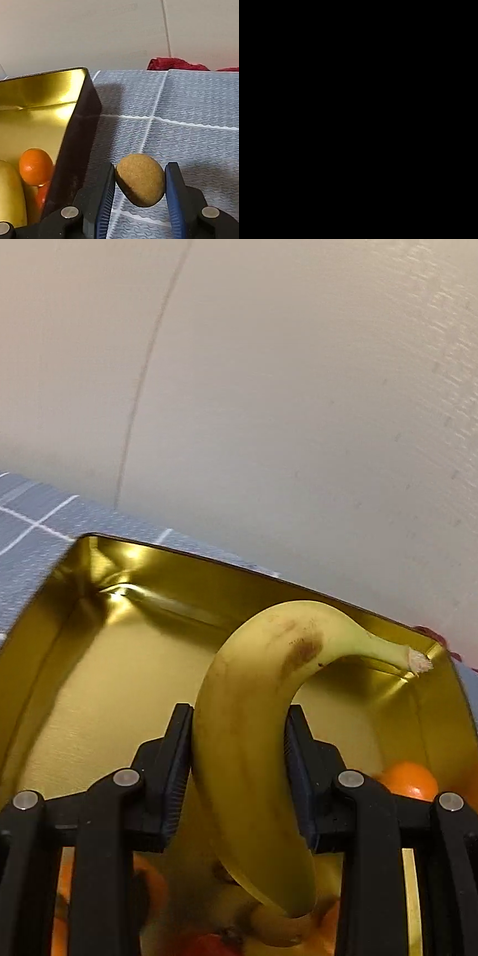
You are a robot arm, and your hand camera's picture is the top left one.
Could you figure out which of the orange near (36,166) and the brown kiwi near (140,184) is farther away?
The orange
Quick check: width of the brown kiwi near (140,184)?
0.9 inches
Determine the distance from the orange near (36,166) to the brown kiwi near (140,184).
4.8 inches
